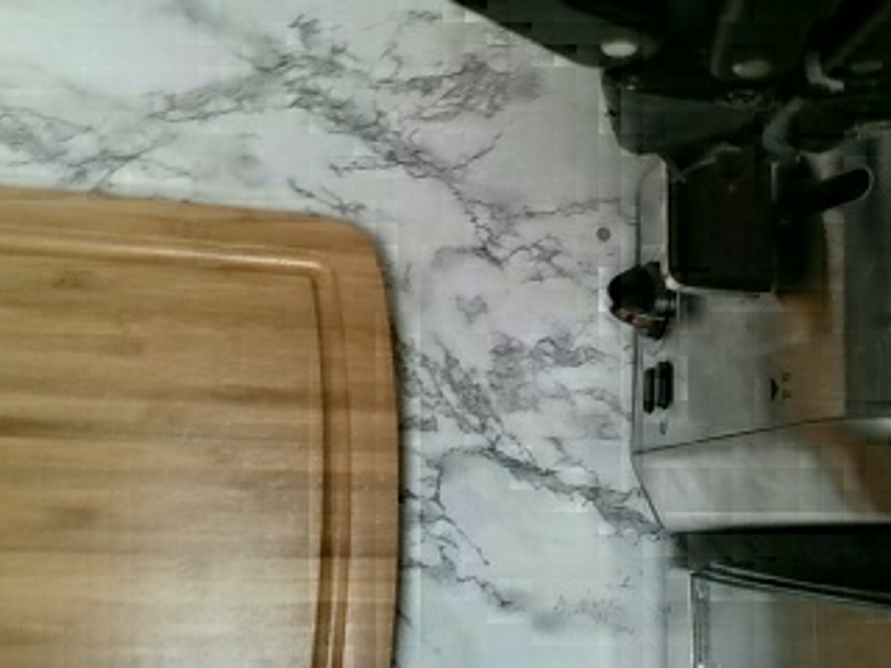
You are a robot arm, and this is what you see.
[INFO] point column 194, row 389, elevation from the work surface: 19 mm
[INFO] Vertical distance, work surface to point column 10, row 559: 20 mm
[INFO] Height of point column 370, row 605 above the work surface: 19 mm
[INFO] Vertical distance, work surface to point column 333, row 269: 19 mm
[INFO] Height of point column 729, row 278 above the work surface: 147 mm
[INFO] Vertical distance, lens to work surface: 338 mm
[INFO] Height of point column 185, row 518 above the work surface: 19 mm
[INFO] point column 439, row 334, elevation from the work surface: 0 mm
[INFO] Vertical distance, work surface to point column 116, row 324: 19 mm
